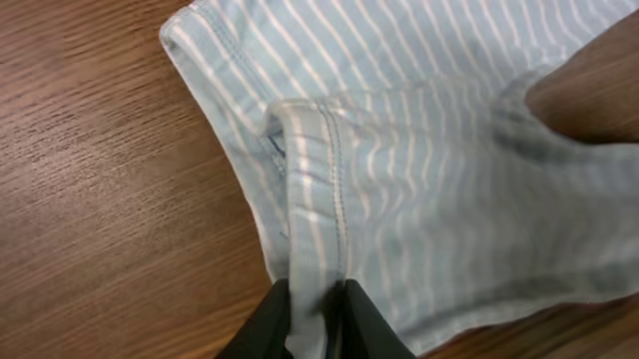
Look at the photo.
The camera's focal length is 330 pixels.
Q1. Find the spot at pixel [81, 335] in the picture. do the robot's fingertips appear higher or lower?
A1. higher

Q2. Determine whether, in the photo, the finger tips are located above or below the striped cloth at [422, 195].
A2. below

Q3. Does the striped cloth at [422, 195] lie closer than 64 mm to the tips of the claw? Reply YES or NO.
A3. NO

